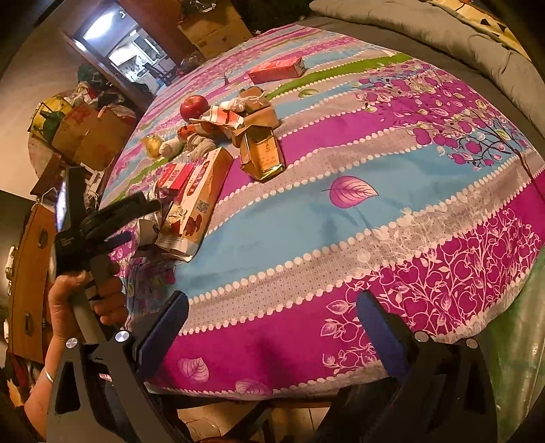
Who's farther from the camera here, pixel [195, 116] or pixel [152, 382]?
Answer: Pixel [195, 116]
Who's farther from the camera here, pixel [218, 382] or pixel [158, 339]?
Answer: Pixel [218, 382]
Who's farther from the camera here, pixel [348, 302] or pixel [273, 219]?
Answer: Pixel [273, 219]
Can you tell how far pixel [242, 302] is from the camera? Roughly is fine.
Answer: 7 inches
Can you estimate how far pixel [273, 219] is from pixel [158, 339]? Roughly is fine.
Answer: 6 inches
